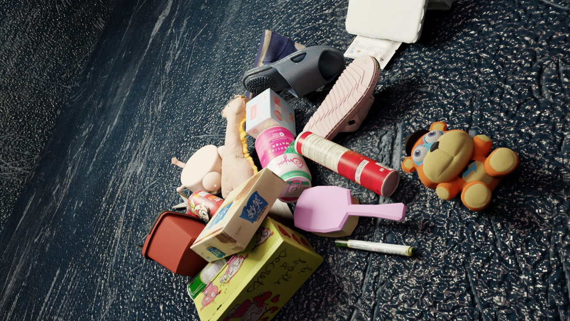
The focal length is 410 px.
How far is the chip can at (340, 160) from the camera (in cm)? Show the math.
Edge pixels: (296, 136), (397, 187)
Real size across the line of sight: about 20.9 cm
Size in the image = sqrt((397 - 296)^2 + (187 - 136)^2) = 113 px
Distance from the camera = focal length * real size / size in the image = 410 * 20.9 / 113 = 75.8 cm
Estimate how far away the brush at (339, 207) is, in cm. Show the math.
Edge pixels: (294, 210), (405, 205)
Real size across the line of sight: about 19.9 cm
Size in the image = sqrt((405 - 294)^2 + (210 - 205)^2) = 111 px
Distance from the camera = focal length * real size / size in the image = 410 * 19.9 / 111 = 73.5 cm
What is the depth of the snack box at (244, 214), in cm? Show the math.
Edge pixels: (272, 172), (207, 261)
Real size across the line of sight: about 21.5 cm
Size in the image = sqrt((272 - 207)^2 + (261 - 172)^2) = 110 px
Distance from the camera = focal length * real size / size in the image = 410 * 21.5 / 110 = 80.1 cm
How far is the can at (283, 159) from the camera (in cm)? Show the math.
Edge pixels: (266, 128), (298, 197)
Real size across the line of sight: about 16.1 cm
Size in the image = sqrt((298 - 266)^2 + (197 - 128)^2) = 76 px
Distance from the camera = focal length * real size / size in the image = 410 * 16.1 / 76 = 86.9 cm
